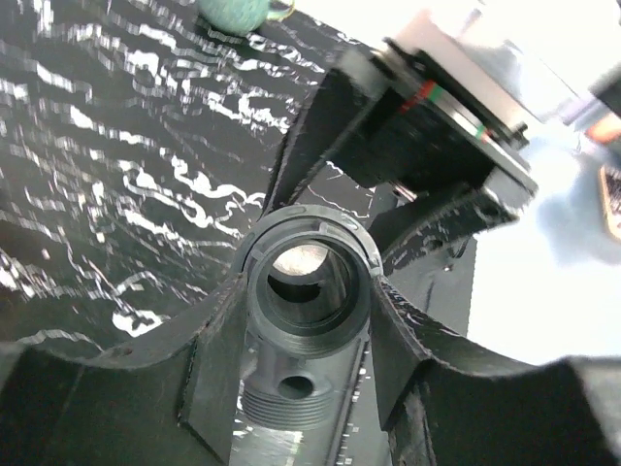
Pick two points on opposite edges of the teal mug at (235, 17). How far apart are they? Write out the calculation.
Actual span ≈ 12.0 cm
Endpoints: (205, 17), (285, 17)
Span in the image = 285 - 205 = 80 px
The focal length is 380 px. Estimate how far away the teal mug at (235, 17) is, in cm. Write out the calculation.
Depth = focal length * actual span / span in the image = 380 * 12.0 / 80 = 57.0 cm
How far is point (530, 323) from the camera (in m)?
0.487
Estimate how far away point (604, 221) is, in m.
0.624
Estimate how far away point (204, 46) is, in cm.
53.6
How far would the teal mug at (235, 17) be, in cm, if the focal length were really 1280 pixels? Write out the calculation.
Depth = focal length * actual span / span in the image = 1280 * 12.0 / 80 = 192.0 cm
